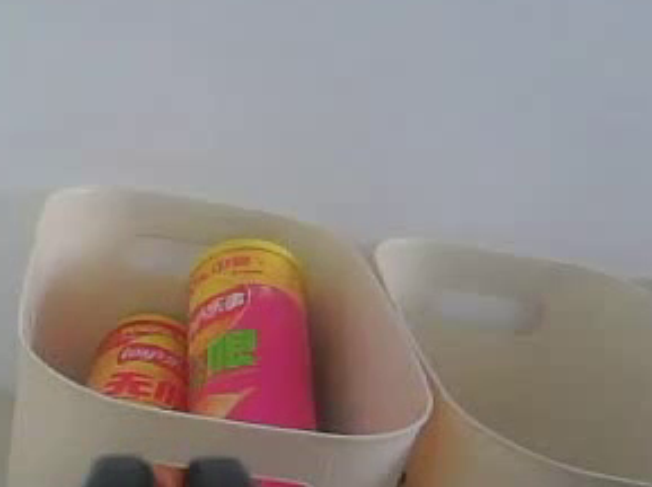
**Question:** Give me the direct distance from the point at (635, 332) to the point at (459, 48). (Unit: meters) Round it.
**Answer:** Roughly 0.19 m.

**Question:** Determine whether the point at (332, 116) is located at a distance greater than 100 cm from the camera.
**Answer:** No

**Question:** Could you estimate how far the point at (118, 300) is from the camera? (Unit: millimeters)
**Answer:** I'd estimate 643 mm.

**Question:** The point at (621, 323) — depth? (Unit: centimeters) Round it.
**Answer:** Looks like 65 cm.

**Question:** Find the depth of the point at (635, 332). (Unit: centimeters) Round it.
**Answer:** Roughly 64 cm.

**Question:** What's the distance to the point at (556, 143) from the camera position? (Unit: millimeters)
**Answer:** It's roughly 656 mm from the lens.

